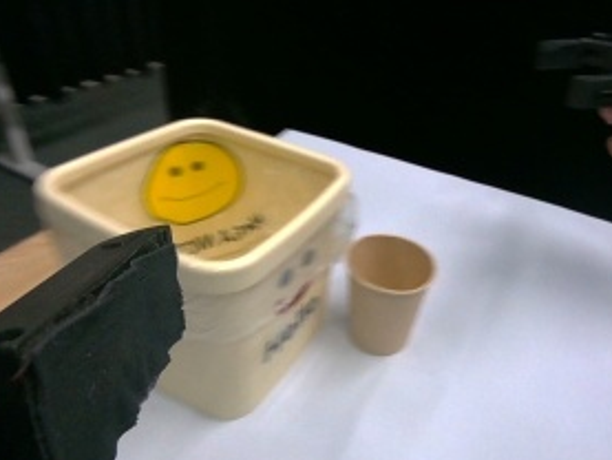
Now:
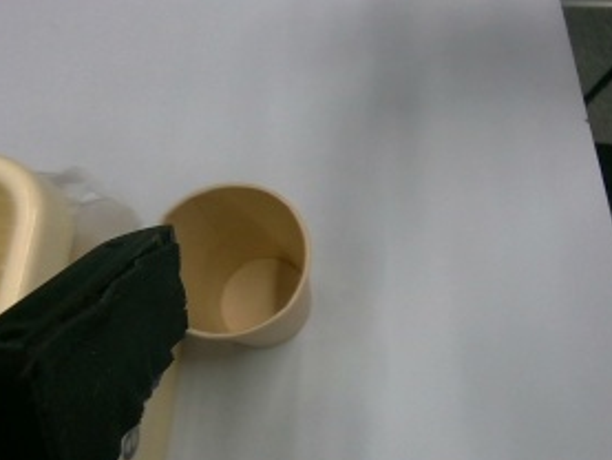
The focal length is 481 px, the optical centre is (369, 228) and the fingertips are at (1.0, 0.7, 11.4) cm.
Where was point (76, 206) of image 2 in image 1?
[337, 212]
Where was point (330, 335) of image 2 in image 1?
[411, 365]
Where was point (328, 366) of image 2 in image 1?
[402, 381]
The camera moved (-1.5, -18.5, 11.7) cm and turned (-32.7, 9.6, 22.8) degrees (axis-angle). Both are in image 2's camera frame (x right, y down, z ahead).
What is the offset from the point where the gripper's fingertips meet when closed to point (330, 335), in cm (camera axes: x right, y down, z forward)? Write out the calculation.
Same point in image 1: (411, 365)
Lens distortion: small
Corrected for the turn = (411, 365) rotated by (32.7, -9.6, -22.8) degrees = (324, 79)
Parallax in y = 79 - 335 = -256 px
Pixels from centre = 79 - 228 = -149 px
Depth = (focal length × move down - pixels from centre × move ahead) / parallax = (481 × (-18.5) - (-149) × 11.7) / (-256) = (-8898.5 - (-1743.3)) / (-256) = -7155.2 / (-256) = 27.9 cm
Right of the camera = (x - centre x) × depth / focal length = (330 - 369) × 27.9 / 481 = -2.3 cm
Down from the camera = (y - centre y) × depth / focal length = (335 - 228) × 27.9 / 481 = 6.2 cm
From the fingertips = (right, down, depth) - fingertips = (-2.3, 6.2, 27.9) - (1.0, 0.7, 11.4) = (-3.3, 5.5, 16.5) cm
Between the fingers? no
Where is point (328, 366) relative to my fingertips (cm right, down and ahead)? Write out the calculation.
Same point in image 1: (402, 381)
Lens distortion: small
Corrected for the turn = (402, 381) rotated by (32.7, -9.6, -22.8) degrees = (322, 97)
Parallax in y = 97 - 366 = -269 px
Pixels from centre = 97 - 228 = -131 px
Depth = (focal length × move down - pixels from centre × move ahead) / parallax = (481 × (-18.5) - (-131) × 11.7) / (-269) = (-8898.5 - (-1532.7)) / (-269) = -7365.8 / (-269) = 27.4 cm
Right of the camera = (x - centre x) × depth / focal length = (328 - 369) × 27.4 / 481 = -2.3 cm
Down from the camera = (y - centre y) × depth / focal length = (366 - 228) × 27.4 / 481 = 7.9 cm
From the fingertips = (right, down, depth) - fingertips = (-2.3, 7.9, 27.4) - (1.0, 0.7, 11.4) = (-3.3, 7.2, 16.0) cm
Between the fingers? no
